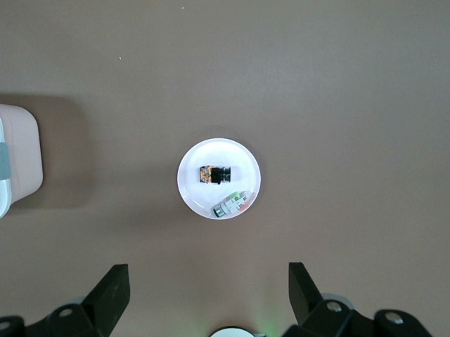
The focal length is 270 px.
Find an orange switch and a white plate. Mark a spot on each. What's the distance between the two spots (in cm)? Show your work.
Orange switch: at (216, 173), depth ≈ 58.9 cm
White plate: at (209, 154), depth ≈ 61.0 cm
Difference in the image plane ≈ 4.6 cm
Depth difference = 61.0 − 58.9 = 2.1 cm
Distance = √(difference in the image plane² + depth difference²) = √(4.6² + 2.1²) = 5.1 cm
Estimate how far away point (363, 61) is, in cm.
57.1
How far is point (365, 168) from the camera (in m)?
0.61
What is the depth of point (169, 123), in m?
0.60
